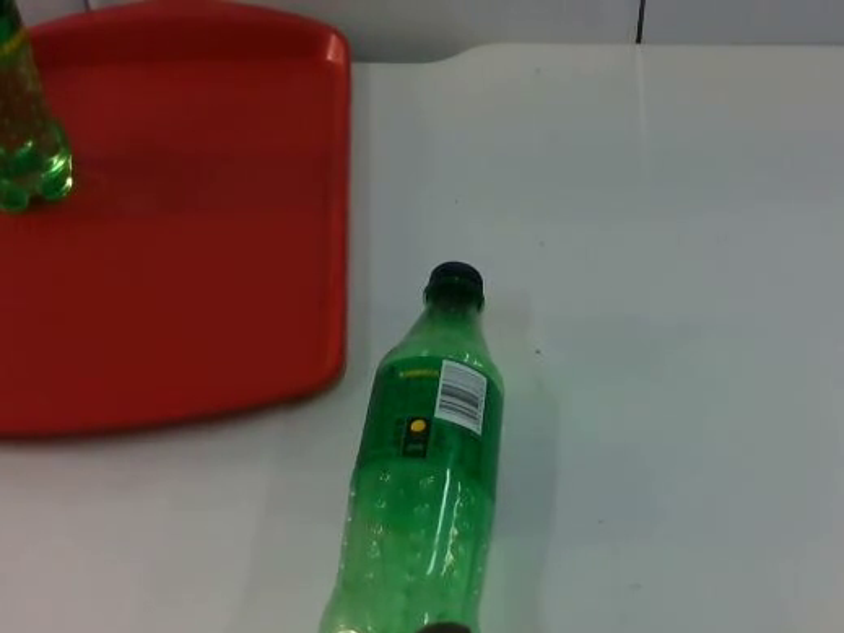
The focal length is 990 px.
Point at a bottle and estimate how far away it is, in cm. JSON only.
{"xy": [420, 508], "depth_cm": 39.6}
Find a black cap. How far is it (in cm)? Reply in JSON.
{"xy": [452, 277], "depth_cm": 50.7}
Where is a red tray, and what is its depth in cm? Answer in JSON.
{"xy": [171, 293], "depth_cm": 55.2}
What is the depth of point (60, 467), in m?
0.480
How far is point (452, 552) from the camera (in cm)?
39.1
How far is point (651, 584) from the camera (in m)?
0.441
